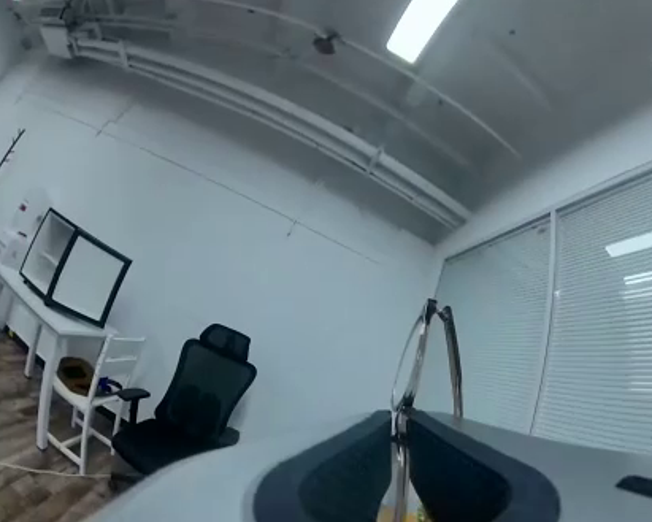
> Work out how far the surface at (494, 89) is from the surface at (300, 410). Answer in a sentence.
The vector from the surface at (494, 89) to the surface at (300, 410) has a length of 3.24 m.
> Which lies at a shorter distance from the camera: the surface at (253, 268) or the surface at (284, 94)? Answer in a sentence.
In this photo, of the surface at (253, 268) and the surface at (284, 94), the one closer to the camera is the surface at (253, 268).
> What depth does the camera see the surface at (222, 357) at? Answer in a sentence.
The surface at (222, 357) has a depth from the camera of 1.54 m.
> Tell me the distance between the surface at (222, 357) and the surface at (253, 268). Answer in a sentence.
The distance from the surface at (222, 357) to the surface at (253, 268) is 0.73 m.
